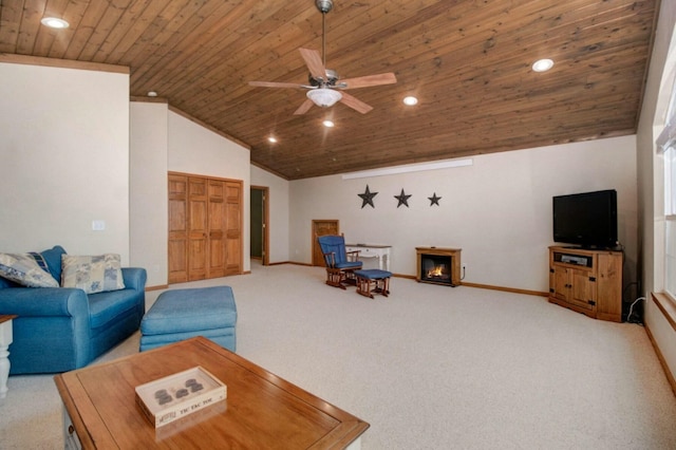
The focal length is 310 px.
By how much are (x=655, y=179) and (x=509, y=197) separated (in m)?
2.34

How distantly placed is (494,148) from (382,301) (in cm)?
316

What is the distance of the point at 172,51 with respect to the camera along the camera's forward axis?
3.74 m

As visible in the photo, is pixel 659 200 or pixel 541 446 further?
pixel 659 200

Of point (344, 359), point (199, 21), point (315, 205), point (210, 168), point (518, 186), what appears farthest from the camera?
point (315, 205)

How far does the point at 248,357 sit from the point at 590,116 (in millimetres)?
4918

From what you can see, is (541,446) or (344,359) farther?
(344,359)

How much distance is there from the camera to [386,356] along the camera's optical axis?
8.94 feet

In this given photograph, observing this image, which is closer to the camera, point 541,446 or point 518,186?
point 541,446

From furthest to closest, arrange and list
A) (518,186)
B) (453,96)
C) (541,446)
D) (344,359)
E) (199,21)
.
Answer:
1. (518,186)
2. (453,96)
3. (199,21)
4. (344,359)
5. (541,446)

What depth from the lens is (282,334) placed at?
10.7 ft

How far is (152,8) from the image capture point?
2.97m

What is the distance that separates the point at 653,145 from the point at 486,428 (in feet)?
10.2

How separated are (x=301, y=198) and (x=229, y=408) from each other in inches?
299

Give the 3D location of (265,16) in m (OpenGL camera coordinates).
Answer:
(-0.71, 2.05, -3.09)

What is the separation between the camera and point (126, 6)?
2.93 m

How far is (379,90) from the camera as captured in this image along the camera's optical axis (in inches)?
162

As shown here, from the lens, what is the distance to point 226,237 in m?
6.62

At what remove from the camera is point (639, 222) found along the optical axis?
4043 mm

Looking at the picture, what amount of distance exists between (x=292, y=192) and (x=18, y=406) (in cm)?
729

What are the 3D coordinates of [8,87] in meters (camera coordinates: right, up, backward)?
(-3.54, 1.48, -3.38)

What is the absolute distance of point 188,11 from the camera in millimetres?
3020

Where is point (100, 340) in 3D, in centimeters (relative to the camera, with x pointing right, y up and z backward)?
(-198, -97, -262)
